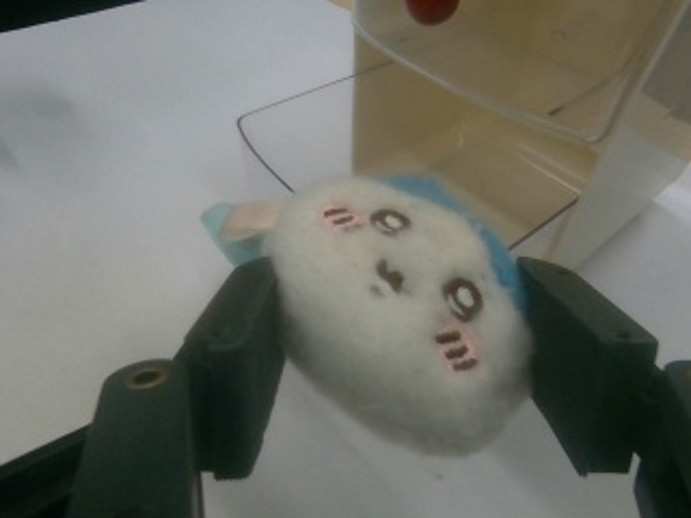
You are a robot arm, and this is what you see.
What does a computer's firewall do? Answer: Filters network traffic
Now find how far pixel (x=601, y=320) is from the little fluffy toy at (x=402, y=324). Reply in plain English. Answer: Looks like 3.1 cm.
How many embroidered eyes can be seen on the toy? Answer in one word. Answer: Two
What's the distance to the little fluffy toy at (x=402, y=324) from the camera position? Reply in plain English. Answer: I'd estimate 7.7 cm.
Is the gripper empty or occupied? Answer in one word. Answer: Occupied
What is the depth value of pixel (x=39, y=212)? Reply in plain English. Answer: About 28.4 cm from the camera.
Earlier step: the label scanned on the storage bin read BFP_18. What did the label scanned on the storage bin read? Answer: The label on the storage bin read BFP_18.
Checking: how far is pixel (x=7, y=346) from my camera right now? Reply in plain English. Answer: Close to 22.1 cm.
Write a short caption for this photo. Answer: Gripper holding a plush toy
